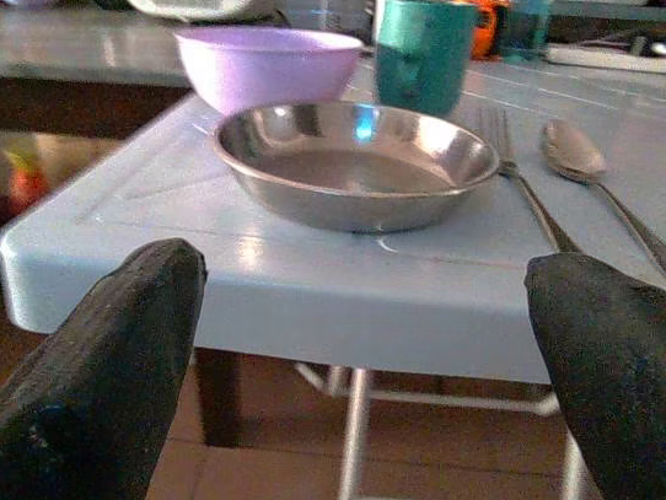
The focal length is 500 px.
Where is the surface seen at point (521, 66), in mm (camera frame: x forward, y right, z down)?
(721, 272, -265)

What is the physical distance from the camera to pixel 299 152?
12.13 inches

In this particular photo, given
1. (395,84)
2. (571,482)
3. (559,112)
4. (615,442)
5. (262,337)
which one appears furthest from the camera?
(571,482)

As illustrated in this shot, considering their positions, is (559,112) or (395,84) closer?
(395,84)

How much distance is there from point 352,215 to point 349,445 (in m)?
0.60

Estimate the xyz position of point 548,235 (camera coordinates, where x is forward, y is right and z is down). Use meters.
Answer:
(0.247, 0.105, -0.007)

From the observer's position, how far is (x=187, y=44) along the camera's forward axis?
33.5 centimetres

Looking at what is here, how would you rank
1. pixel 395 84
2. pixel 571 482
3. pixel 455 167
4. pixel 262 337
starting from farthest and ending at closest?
pixel 571 482, pixel 395 84, pixel 455 167, pixel 262 337

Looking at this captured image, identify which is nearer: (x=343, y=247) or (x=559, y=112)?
(x=343, y=247)

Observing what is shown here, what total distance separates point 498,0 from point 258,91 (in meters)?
0.56

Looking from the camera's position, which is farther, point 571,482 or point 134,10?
point 134,10

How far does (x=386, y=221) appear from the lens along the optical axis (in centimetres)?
22.4

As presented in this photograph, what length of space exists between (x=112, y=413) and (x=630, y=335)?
0.234ft

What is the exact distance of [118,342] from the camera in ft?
0.21

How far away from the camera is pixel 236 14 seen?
2.851 feet

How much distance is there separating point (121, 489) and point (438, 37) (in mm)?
358

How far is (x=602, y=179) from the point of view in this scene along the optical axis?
323 mm

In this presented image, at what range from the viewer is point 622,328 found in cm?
7.4

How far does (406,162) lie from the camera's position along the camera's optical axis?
0.31 meters

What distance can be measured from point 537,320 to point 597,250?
0.17 m

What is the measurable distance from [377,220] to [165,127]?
0.728 ft

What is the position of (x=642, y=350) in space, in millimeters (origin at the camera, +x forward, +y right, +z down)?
(69, 42, 14)

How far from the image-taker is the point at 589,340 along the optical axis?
80mm
